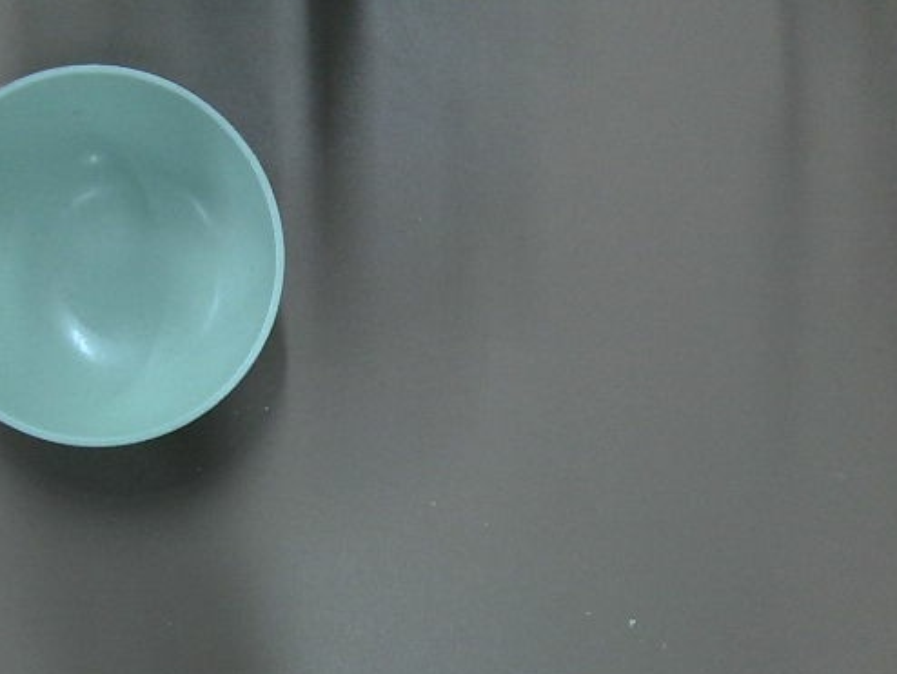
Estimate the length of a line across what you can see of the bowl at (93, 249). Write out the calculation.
Physical size ≈ 13.6 cm
Edges: (93, 66), (93, 446)
Apparent size = 446 − 66 = 380 px
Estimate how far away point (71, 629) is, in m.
0.359
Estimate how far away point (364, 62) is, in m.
0.354
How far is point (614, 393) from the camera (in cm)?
36.0
